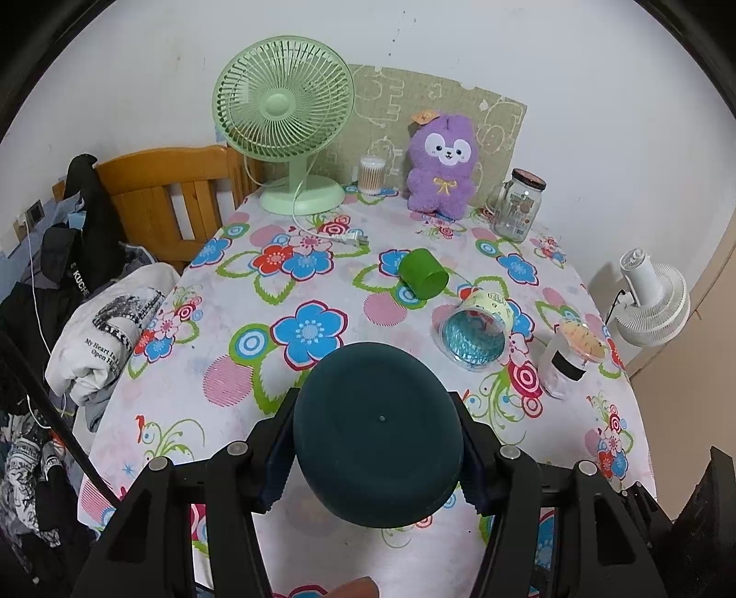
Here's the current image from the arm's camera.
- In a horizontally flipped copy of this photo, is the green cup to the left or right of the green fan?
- Left
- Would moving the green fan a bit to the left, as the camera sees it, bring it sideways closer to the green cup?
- No
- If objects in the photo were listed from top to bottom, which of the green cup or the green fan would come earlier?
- The green fan
